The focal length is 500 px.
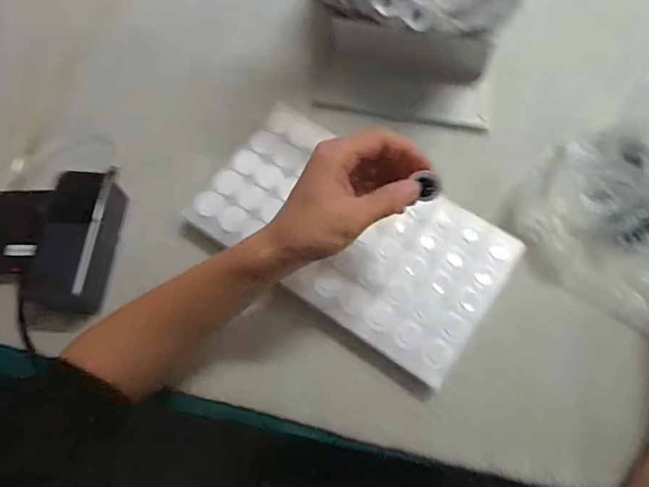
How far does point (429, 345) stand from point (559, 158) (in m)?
0.223

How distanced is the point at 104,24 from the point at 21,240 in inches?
12.05

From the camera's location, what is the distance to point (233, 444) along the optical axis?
43.0 cm

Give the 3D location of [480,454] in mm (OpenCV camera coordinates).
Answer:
(135, 183, 428)

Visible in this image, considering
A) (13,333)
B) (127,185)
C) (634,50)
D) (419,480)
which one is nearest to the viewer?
(419,480)

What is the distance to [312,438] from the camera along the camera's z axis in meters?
0.440

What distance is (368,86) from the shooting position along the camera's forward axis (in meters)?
0.567

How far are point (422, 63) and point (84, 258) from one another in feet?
1.296

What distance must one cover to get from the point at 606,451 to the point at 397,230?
262 millimetres

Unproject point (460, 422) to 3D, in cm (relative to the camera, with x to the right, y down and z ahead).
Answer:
(12.1, 15.9, 44.0)

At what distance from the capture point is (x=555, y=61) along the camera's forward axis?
597 mm

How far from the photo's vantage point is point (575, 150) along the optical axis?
46.9cm

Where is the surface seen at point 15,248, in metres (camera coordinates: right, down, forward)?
(-0.287, 0.005, 0.480)

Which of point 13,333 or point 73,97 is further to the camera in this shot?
point 73,97

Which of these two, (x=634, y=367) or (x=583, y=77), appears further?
(x=583, y=77)

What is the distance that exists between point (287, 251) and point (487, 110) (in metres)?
0.333

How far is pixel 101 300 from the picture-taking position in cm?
48.6

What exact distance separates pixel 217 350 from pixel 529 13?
1.819 ft

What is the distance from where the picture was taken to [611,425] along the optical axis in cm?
42.1

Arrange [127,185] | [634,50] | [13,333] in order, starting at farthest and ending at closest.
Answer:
[634,50], [127,185], [13,333]

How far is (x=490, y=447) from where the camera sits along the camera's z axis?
430mm

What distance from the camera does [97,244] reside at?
0.473 metres

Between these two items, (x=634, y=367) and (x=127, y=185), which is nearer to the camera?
(x=634, y=367)
